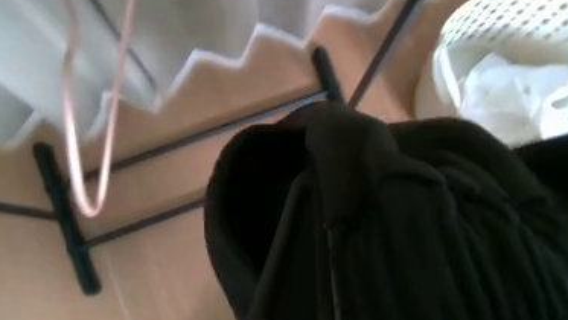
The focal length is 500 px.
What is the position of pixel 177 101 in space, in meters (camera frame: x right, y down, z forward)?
(-0.279, -0.152, 1.340)

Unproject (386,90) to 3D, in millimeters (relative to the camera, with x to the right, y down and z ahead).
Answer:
(278, -188, 1363)

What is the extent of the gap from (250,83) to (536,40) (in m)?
0.736

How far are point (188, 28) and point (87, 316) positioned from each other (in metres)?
0.741

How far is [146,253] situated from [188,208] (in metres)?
0.155

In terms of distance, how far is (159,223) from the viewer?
50.20 inches

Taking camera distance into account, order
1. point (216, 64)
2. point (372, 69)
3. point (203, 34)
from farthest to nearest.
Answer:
point (216, 64), point (203, 34), point (372, 69)

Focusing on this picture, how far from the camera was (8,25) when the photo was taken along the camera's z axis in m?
0.877

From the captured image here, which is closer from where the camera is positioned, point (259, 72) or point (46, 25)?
point (46, 25)

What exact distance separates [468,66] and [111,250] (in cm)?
105.8

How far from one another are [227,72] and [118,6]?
495 millimetres

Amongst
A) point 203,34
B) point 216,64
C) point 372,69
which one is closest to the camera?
point 372,69

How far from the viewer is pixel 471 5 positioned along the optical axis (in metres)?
1.085

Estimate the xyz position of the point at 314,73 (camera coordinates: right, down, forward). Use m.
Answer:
(0.083, -0.231, 1.366)

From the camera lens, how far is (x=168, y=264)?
1.258 meters

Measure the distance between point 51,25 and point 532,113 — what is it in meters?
0.984

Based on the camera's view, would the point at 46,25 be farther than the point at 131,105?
No

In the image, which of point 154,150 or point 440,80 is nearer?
point 440,80

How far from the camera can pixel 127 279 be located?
4.097 ft

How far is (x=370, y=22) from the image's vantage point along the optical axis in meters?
1.402

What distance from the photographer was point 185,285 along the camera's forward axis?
4.098 feet

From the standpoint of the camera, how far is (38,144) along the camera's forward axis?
128.8 cm

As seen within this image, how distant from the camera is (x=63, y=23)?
3.061 feet
